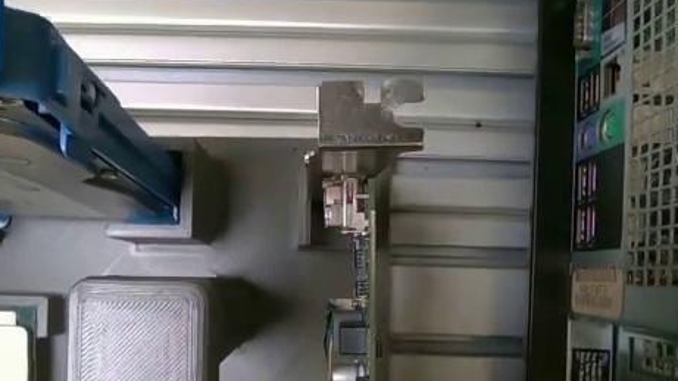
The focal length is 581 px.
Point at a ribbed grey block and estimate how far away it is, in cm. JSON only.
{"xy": [140, 351], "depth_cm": 11.2}
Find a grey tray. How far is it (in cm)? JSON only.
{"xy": [253, 237], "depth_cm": 25.5}
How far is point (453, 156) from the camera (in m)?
0.260
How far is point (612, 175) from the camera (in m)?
0.209
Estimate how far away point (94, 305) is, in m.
0.113
